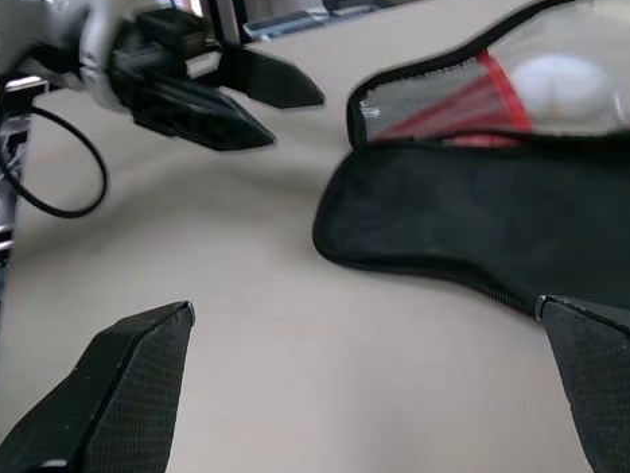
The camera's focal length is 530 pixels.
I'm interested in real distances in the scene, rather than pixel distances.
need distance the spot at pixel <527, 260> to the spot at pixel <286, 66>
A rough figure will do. 182 millimetres
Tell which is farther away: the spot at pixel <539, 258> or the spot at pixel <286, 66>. the spot at pixel <286, 66>
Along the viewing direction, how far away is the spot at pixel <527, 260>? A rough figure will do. 274 millimetres
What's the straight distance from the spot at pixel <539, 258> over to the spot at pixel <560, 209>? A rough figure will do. 43 millimetres
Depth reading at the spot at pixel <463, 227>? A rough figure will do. 299 millimetres
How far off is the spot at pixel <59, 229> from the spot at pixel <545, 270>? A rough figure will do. 311 millimetres
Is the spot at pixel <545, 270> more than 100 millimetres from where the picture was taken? yes
